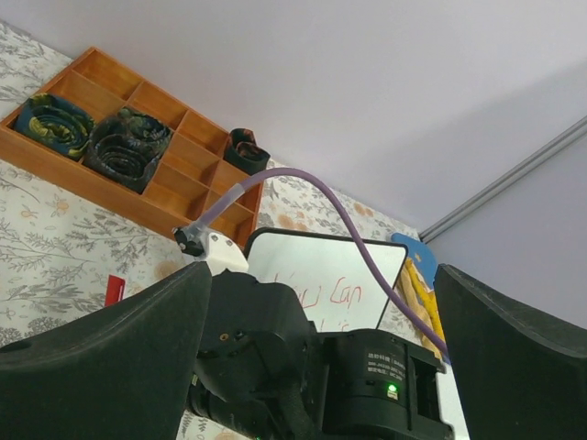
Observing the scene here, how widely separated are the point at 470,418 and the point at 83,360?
0.10m

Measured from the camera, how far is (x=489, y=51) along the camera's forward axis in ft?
2.46

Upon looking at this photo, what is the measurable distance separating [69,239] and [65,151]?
0.359 ft

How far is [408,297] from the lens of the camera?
0.87 m

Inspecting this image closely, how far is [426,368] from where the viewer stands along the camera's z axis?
257mm

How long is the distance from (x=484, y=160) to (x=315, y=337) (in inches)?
35.24

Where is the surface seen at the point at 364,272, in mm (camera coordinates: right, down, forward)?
(105, 77, 569)

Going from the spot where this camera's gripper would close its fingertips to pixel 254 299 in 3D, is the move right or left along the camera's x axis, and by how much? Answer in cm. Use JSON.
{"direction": "left", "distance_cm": 3.3}

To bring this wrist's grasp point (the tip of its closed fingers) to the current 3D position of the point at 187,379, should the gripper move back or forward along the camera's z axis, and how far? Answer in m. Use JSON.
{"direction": "back", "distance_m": 0.019}

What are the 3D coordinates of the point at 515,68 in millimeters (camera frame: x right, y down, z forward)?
(463, -318, 782)

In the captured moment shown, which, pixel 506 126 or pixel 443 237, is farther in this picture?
pixel 443 237

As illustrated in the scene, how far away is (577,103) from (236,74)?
782 mm

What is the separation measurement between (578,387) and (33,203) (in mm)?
574

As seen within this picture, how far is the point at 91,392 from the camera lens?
3.08 inches

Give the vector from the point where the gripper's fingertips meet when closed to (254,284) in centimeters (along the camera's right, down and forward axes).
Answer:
(-3.4, 1.7, 8.2)

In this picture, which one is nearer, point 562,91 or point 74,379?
point 74,379

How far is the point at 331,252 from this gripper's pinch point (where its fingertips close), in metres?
0.36

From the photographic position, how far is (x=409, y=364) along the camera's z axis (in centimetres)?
25.0

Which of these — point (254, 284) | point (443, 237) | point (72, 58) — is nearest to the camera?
point (254, 284)

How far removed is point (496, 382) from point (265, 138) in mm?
804

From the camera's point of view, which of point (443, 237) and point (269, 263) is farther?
point (443, 237)

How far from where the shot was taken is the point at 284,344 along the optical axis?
0.20 meters

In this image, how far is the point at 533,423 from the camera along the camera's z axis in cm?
7.5

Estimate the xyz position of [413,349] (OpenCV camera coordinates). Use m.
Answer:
(0.081, 0.088, 0.259)

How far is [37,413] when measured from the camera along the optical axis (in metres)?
0.07

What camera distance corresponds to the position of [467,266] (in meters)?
1.05

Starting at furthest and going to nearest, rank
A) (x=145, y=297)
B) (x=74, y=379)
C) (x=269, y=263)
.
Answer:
(x=269, y=263) → (x=145, y=297) → (x=74, y=379)
